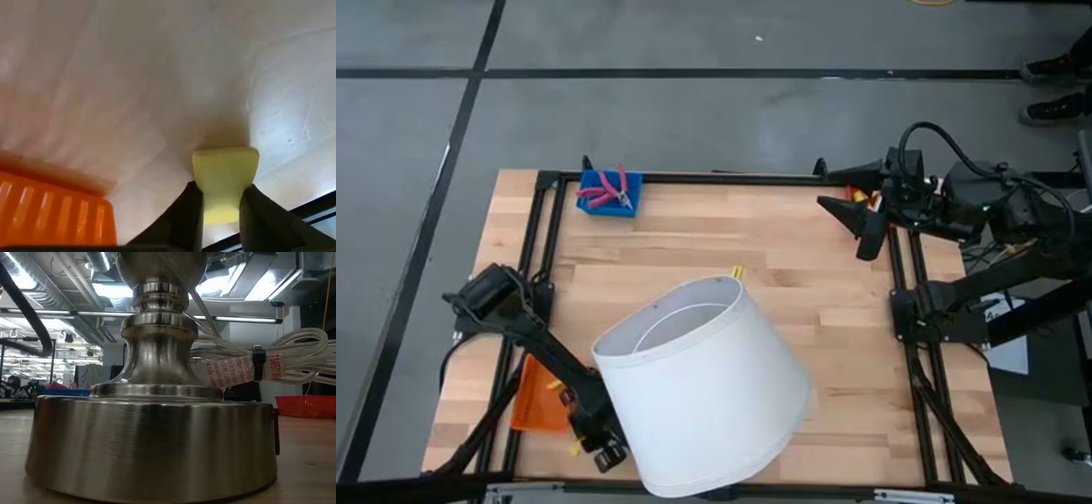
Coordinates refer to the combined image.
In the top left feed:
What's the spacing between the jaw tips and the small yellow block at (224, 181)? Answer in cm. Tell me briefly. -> 1.0 centimeters, roughly.
